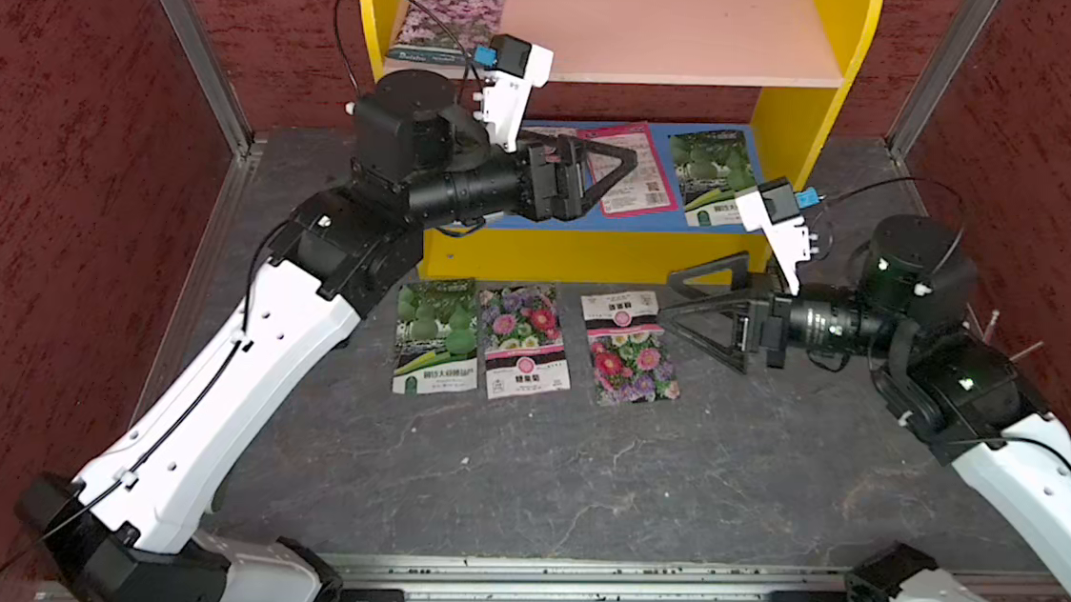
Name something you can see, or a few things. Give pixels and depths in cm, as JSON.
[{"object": "green gourd seed bag", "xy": [435, 351], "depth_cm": 96.8}, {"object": "aster seed bag top", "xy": [524, 353], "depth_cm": 96.6}]
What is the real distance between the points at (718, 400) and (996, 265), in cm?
47.7
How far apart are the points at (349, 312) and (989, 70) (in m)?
1.028
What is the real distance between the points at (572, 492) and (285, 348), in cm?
52.9
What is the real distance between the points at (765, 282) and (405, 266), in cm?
28.9
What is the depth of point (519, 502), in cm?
84.2
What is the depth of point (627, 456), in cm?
88.2
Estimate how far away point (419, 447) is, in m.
0.887
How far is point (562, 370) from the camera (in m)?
0.951
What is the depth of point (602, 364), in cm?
96.0
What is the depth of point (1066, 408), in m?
0.886
